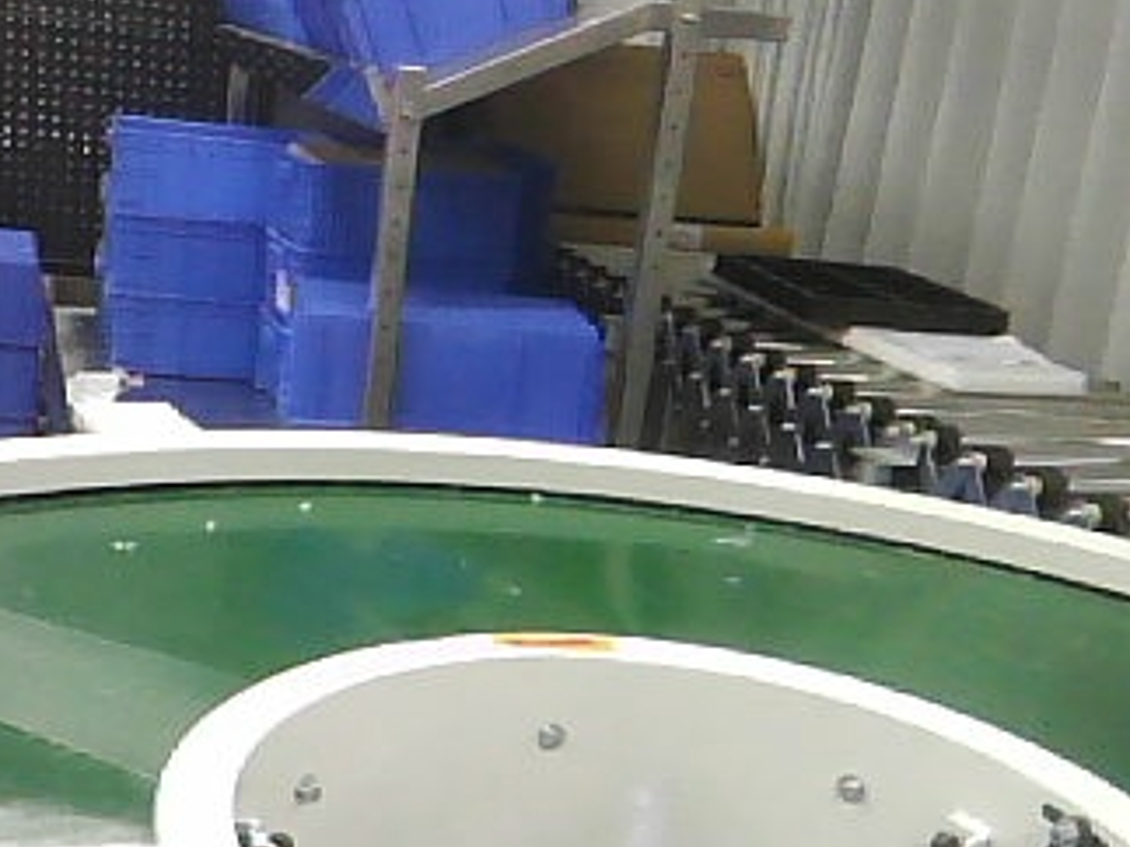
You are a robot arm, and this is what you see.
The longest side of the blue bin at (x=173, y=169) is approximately 31.5 centimeters.
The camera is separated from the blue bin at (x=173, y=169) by 346.8 centimeters.
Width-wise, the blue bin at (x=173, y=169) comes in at 18.6 centimeters.
